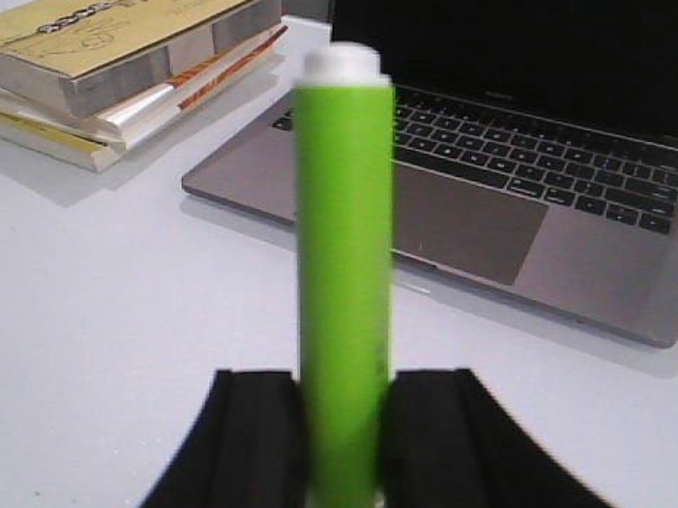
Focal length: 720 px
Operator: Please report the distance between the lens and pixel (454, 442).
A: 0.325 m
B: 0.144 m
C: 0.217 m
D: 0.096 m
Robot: D
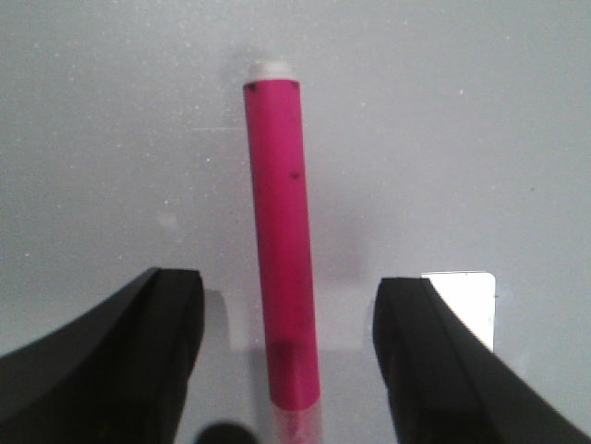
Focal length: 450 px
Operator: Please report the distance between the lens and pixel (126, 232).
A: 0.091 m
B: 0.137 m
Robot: B
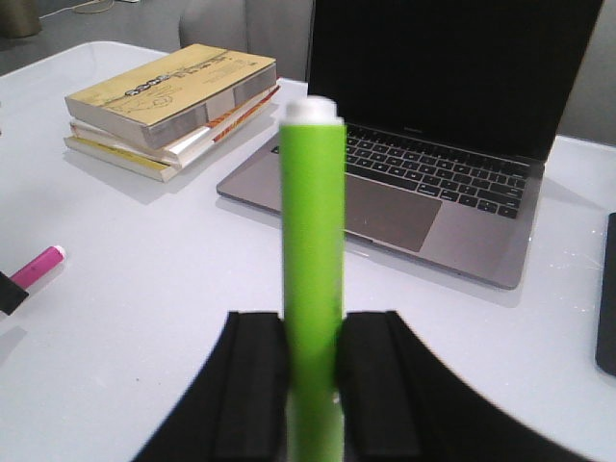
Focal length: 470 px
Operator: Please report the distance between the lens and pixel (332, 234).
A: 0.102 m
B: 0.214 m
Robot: A
